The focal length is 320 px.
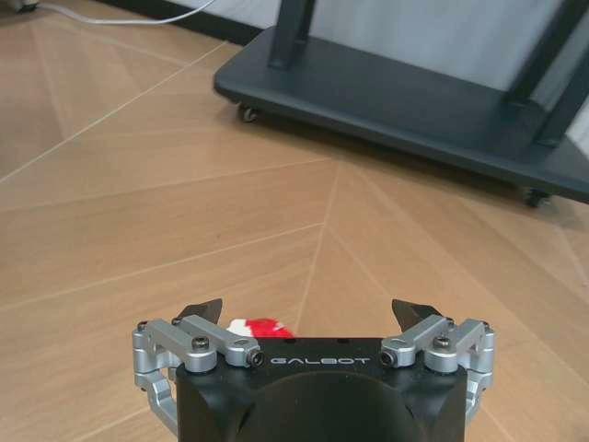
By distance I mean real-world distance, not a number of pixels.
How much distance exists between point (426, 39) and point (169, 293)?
71.8cm

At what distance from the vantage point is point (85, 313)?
0.777 feet

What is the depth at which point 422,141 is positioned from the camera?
1.435ft

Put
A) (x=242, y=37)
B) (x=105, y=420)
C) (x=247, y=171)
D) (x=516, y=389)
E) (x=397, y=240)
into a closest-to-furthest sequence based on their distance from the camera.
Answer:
(x=105, y=420)
(x=516, y=389)
(x=397, y=240)
(x=247, y=171)
(x=242, y=37)

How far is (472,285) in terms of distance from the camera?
13.57 inches

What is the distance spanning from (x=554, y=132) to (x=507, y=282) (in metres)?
0.295

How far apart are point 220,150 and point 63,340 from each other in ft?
0.955

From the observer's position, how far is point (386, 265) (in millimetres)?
341

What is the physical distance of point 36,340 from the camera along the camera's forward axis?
0.703ft

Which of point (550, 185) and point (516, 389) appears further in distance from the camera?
point (550, 185)

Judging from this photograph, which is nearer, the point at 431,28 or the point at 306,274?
the point at 306,274

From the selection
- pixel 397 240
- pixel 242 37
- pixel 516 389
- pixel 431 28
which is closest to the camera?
pixel 516 389

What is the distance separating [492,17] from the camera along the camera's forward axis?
0.638 meters

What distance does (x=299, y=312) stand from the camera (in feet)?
0.905

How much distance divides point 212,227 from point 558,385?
34.2 centimetres

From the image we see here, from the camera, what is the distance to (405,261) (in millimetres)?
353

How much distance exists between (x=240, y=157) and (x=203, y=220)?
0.138m

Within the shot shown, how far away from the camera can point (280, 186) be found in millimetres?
414

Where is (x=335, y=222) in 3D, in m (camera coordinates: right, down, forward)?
(0.051, 0.018, 0.378)

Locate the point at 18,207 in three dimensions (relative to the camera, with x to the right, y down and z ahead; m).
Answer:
(-0.259, 0.001, 0.299)

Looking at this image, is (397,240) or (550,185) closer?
(397,240)

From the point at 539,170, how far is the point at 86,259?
21.76 inches

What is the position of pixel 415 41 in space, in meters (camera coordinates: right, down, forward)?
(0.268, -0.360, 0.691)
